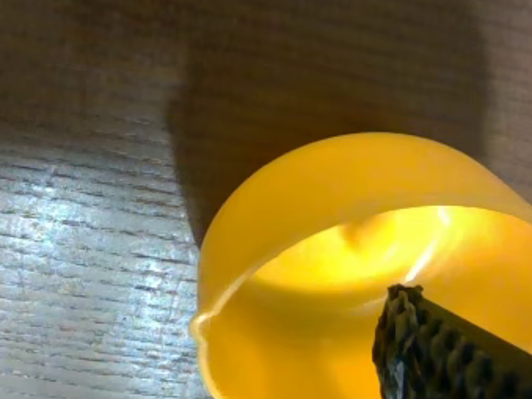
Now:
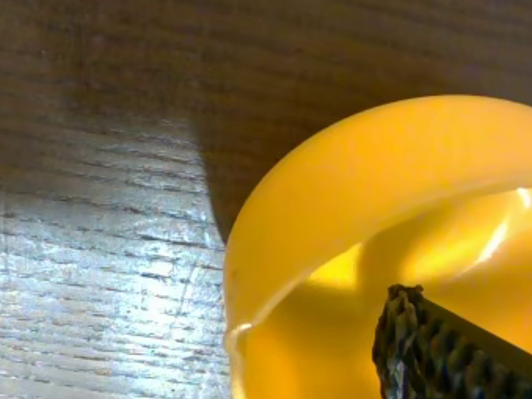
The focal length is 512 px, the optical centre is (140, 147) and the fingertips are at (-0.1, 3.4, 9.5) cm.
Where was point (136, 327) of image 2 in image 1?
[131, 333]
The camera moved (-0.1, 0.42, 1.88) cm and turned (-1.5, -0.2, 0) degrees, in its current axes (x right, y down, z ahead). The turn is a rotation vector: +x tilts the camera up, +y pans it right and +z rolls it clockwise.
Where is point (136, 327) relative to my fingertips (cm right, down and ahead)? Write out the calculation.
In image 1: (131, 333)
Lens distortion: small
With the camera's turn undone = (131, 333) rotated by (1.5, 0.2, 0) degrees = (133, 318)
Shift in y = 318 - 327 = -9 px, too small to triangulate
Depth by eye ≈ 10.6 cm
Right of the camera = (x - centre x) · depth / focal length = (136 - 140) · 10.6 / 512 = -0.1 cm
Down from the camera = (y - centre y) · depth / focal length = (327 - 147) · 10.6 / 512 = 3.7 cm
From the fingertips = (right, down, depth) - fingertips = (-0.1, 3.7, 10.6) - (-0.1, 3.4, 9.5) = (0.0, 0.3, 1.1) cm
Between the fingers? maybe
